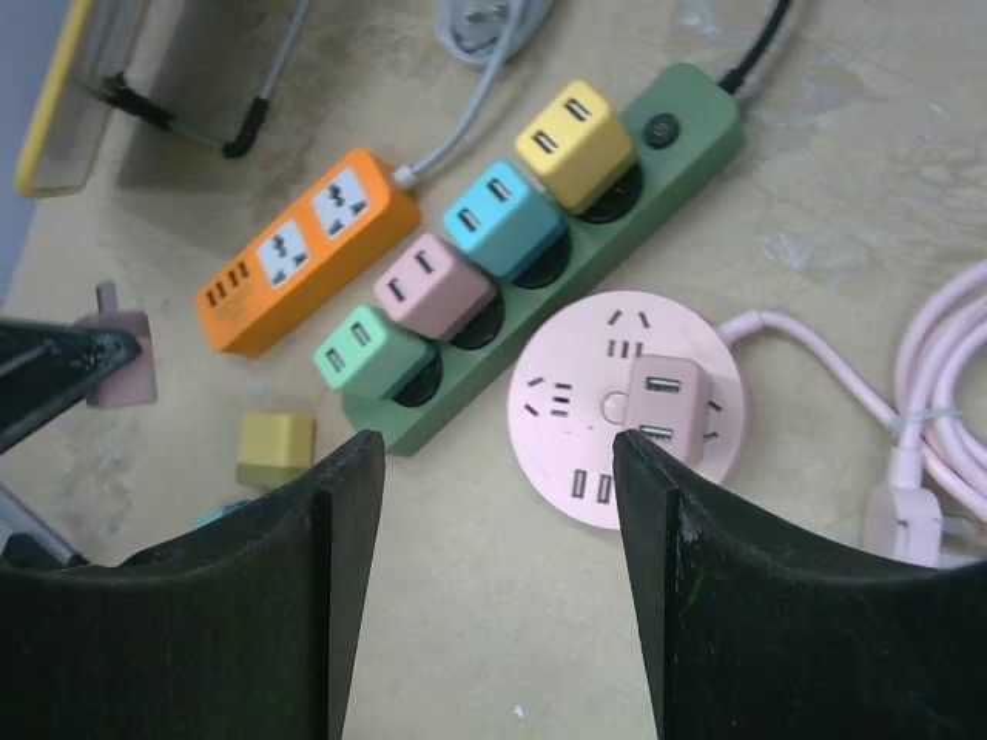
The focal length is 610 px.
Input: To bring the orange power strip located at x=303, y=270 over to the pink round socket hub, does the robot need to move it down or up in the image? Return JSON.
Output: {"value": "down"}
Input: Does sliding the pink adapter across to the orange power strip located at x=303, y=270 bring it closer to the camera or take it farther from the camera? Return JSON.
Output: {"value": "farther"}
Input: Would the green power strip located at x=679, y=131 be too far away for the gripper fingertips to reach if they can move at most 36cm in a straight line? Return JSON.
Output: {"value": false}
Input: If the pink round socket hub located at x=557, y=410 marks the destination, how far should the pink adapter located at x=666, y=400 travel left/right, up/down and forward/back as the camera sees it? In cm, please. Count right and up and forward as positive. Return JSON.
Output: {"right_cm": -3.4, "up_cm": -0.7, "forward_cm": 6.5}
Input: In the wrist camera image, does the pink round socket hub need to be moved right or left to be at the orange power strip located at x=303, y=270? Return JSON.
Output: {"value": "left"}
Input: So in this frame, is the gripper off to the right or the left of the brown plug? Return JSON.
Output: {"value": "right"}
Input: To get to the orange power strip located at x=303, y=270, what vertical direction in the photo does the brown plug need to move in? Return JSON.
Output: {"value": "up"}
